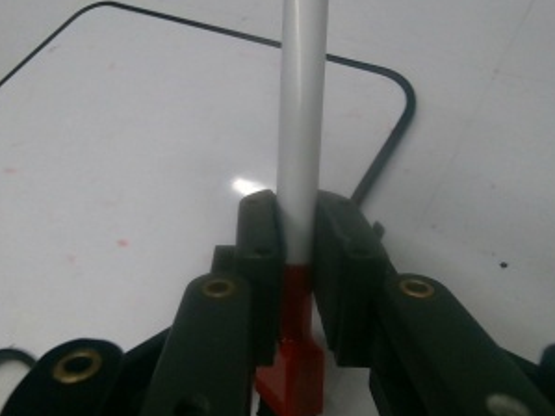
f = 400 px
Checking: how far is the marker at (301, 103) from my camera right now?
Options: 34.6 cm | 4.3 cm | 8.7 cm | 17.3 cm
8.7 cm

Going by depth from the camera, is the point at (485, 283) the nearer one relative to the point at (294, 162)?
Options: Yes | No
No

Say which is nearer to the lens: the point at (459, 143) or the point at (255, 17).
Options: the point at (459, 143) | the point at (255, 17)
the point at (459, 143)

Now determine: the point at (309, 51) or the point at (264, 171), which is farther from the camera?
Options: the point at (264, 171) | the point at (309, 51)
the point at (264, 171)

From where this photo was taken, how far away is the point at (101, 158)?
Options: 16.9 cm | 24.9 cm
16.9 cm

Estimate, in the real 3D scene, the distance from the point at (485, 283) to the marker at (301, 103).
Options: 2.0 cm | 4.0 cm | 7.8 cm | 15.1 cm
7.8 cm

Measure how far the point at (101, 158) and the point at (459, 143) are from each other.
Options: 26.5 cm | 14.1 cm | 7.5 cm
14.1 cm

